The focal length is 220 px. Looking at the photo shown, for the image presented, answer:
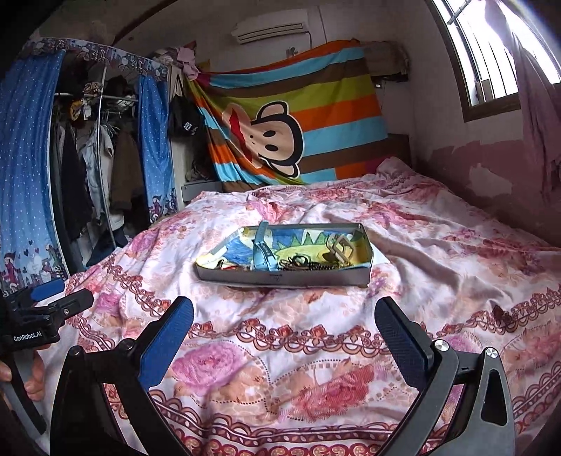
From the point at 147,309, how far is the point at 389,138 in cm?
193.2

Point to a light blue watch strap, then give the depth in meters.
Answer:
(261, 251), 0.404 meters

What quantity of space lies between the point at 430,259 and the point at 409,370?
1.155ft

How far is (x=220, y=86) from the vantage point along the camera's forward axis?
1.482 metres

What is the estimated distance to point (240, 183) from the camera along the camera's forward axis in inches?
58.16

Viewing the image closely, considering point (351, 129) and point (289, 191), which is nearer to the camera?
point (289, 191)

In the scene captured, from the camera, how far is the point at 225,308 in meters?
0.366

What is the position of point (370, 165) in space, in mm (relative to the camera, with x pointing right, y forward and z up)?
(729, 1611, 592)

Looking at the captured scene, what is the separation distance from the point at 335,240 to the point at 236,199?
2.078 feet

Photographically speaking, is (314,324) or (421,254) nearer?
(314,324)

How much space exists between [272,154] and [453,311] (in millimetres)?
1683

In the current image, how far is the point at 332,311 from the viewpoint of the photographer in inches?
11.77

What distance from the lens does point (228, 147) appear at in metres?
1.493

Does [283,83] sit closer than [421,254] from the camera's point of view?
No

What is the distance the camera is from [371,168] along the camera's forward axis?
5.298 feet

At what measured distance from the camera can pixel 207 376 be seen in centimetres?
20.7

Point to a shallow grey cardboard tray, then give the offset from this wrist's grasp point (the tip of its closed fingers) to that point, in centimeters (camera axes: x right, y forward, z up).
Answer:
(281, 279), offset (-0.3, 25.1, -3.9)

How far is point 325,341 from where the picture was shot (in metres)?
0.248

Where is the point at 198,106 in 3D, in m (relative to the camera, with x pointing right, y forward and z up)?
(-0.659, 1.381, 1.028)

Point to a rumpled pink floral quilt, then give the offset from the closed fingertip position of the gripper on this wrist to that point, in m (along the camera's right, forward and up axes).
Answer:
(438,246), offset (0.408, 0.325, 0.013)
